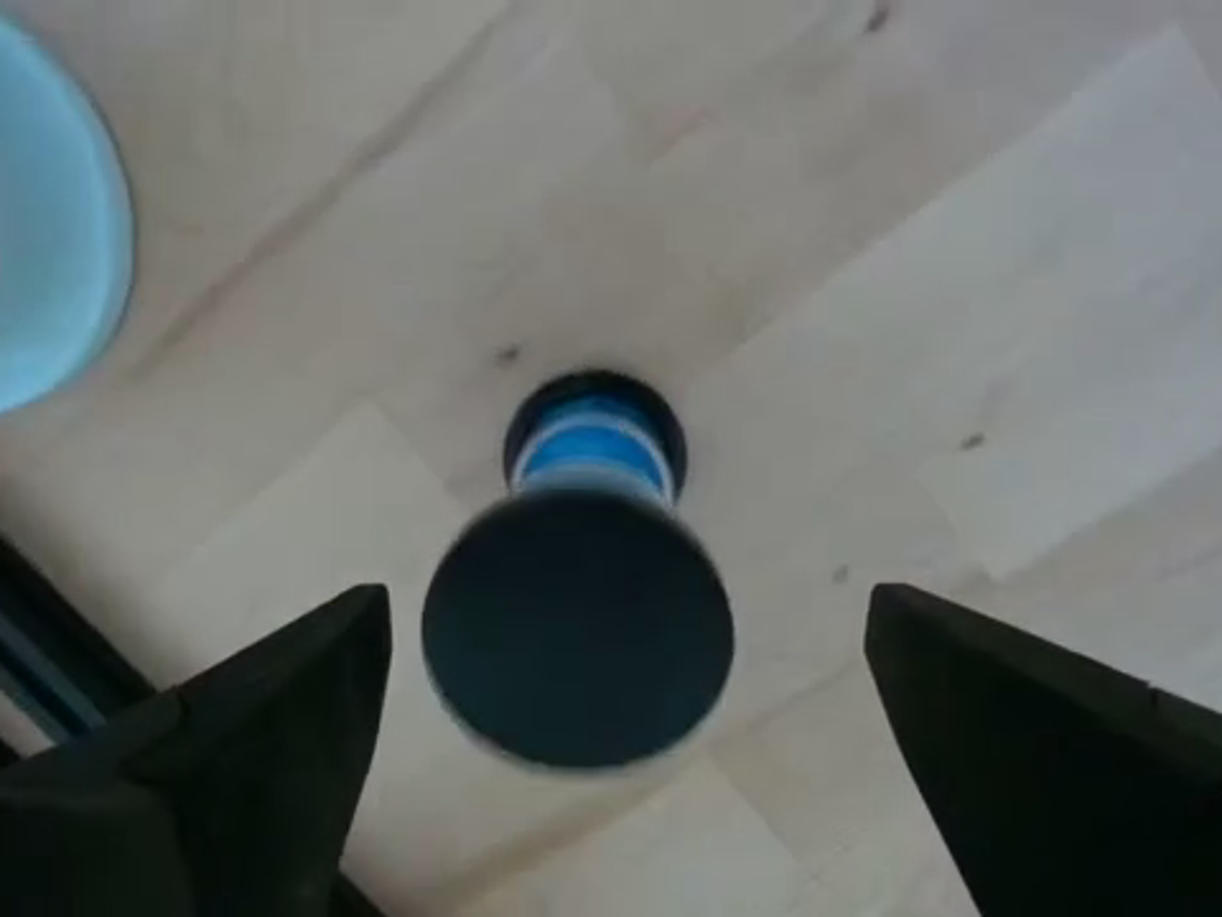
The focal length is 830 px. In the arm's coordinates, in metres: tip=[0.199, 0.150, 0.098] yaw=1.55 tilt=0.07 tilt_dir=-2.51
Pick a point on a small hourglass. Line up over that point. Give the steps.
Small hourglass: pixel (581, 625)
Going straight down, the gripper lands at: (623, 593)
Error right in the picture: about -0.006 m
Error up in the picture: about -0.005 m
Picture right, in the arm's axes = (cos(yaw), sin(yaw)) = (cos(1.55), sin(1.55)) = (0.021, 1.000)
Picture up, in the arm's axes = (-sin(yaw), cos(yaw)) = (-1.000, 0.021)
Move = error right * picture right + error up * picture up = -0.006 * (0.021, 1.000) + (-0.005) * (-1.000, 0.021) = (0.005, -0.006) m
New position = tip + move = (0.199, 0.150) + (0.005, -0.006) = (0.204, 0.144) m
Length of the move = sqrt(0.005^2 + (-0.006)^2) = 0.008 m
Lined up before moving (within 0.02 m)? 0.008 < 0.02, so yes
